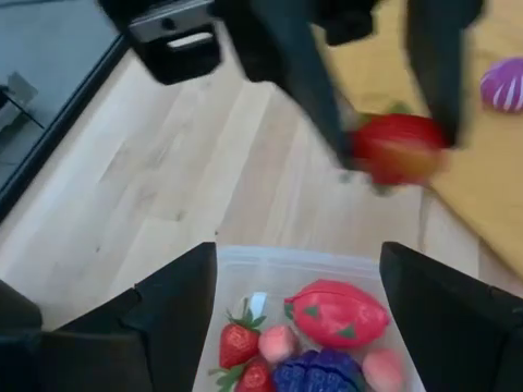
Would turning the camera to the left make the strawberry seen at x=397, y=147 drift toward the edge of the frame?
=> yes
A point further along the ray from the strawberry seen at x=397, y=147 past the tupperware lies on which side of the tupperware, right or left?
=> left
